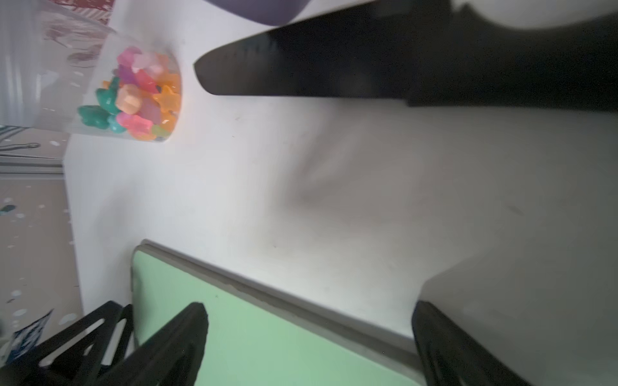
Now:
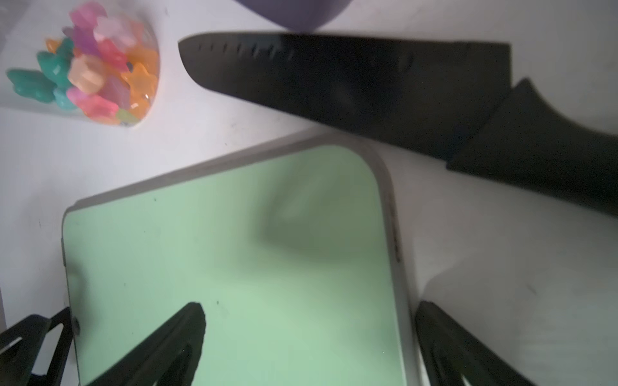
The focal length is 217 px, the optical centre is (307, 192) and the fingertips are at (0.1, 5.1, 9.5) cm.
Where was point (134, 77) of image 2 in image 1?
[162, 97]
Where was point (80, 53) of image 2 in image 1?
[123, 84]
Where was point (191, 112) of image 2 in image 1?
[207, 117]
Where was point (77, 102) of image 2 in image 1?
[123, 123]
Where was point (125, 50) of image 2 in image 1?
[154, 76]
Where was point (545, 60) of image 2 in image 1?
out of view
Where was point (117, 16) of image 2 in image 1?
[149, 52]
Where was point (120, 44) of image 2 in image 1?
[151, 72]
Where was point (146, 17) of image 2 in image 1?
[170, 50]
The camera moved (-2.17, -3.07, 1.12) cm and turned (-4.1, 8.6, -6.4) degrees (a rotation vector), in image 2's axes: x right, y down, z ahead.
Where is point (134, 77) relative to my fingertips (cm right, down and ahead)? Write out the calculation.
In image 1: (162, 97)
Lens distortion: small
With the camera's turn undone = (162, 97) rotated by (4.1, -8.6, 6.4) degrees = (117, 44)
Disparity in y = 44 - 77 = -33 px
Pixels from centre = 44 - 192 = -148 px
Depth = (focal length · move down - pixels from centre · move ahead) / disparity = (217 · (-3.07) - (-148) · 1.12) / (-33) = (-666.19 - (-165.76)) / (-33) = -500.43 / (-33) = 15.2 cm
Right of the camera ≈ -12.2 cm
Down from the camera ≈ -7.6 cm
Offset = (right, down, depth) - fingertips = (-12.2, -7.6, 15.2) - (0.1, 5.1, 9.5) = (-12.3, -12.7, 5.7) cm
Between the fingers? no
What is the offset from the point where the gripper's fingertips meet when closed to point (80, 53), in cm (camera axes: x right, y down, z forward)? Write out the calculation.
In image 1: (123, 84)
Lens distortion: small
With the camera's turn undone = (123, 84) rotated by (4.1, -8.6, 6.4) degrees = (65, 18)
Disparity in y = 18 - 53 = -35 px
Pixels from centre = 18 - 192 = -174 px
Depth = (focal length · move down - pixels from centre · move ahead) / disparity = (217 · (-3.07) - (-174) · 1.12) / (-35) = (-666.19 - (-194.88)) / (-35) = -471.31 / (-35) = 13.5 cm
Right of the camera ≈ -14.2 cm
Down from the camera ≈ -8.1 cm
Offset = (right, down, depth) - fingertips = (-14.2, -8.1, 13.5) - (0.1, 5.1, 9.5) = (-14.3, -13.2, 4.0) cm
Between the fingers? no
